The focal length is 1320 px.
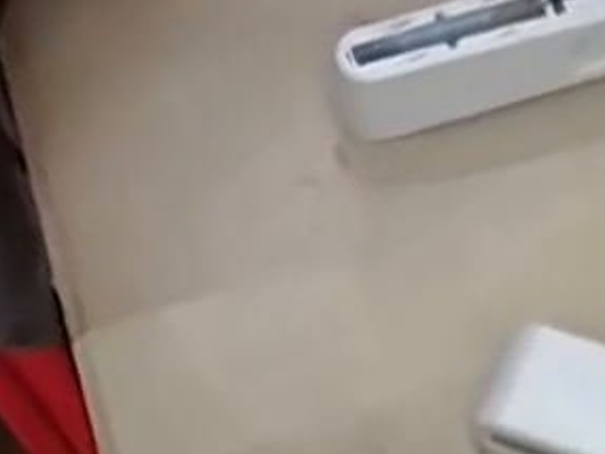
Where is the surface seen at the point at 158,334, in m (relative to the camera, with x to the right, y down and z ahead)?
(-0.045, 0.035, 0.441)

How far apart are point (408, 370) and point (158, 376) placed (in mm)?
79

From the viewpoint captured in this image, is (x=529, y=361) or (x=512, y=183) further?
(x=512, y=183)

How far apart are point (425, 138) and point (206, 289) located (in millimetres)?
91

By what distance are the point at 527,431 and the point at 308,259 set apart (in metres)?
0.10

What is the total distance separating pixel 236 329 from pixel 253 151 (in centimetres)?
6.5

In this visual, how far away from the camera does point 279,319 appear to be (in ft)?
1.44

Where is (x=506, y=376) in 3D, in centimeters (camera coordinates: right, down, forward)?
(6.2, 4.6, 40.0)

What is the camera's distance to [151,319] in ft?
1.45

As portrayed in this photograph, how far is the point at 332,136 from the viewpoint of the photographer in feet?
1.53

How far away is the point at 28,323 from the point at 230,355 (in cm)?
27.1

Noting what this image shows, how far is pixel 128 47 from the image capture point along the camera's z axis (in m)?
0.48

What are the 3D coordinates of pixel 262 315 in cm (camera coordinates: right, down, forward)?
(-1.3, 2.9, 44.1)

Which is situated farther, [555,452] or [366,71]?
[366,71]

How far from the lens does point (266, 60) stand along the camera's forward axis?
0.48m

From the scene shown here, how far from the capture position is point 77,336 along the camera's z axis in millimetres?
444

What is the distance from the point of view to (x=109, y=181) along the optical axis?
459 mm

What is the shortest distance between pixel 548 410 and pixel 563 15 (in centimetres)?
13.4

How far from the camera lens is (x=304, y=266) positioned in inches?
17.66

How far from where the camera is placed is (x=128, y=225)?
0.45 m
